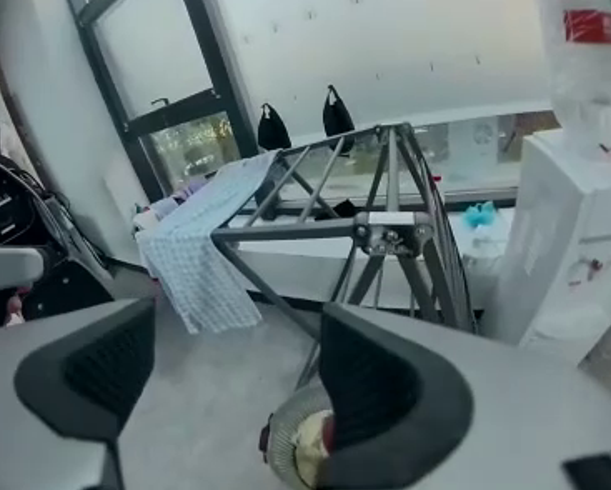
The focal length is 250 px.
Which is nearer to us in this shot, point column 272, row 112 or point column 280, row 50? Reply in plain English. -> Point column 280, row 50 is closer.
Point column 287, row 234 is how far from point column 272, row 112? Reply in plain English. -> Best guess: 88.6cm.
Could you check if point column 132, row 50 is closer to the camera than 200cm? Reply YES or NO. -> YES
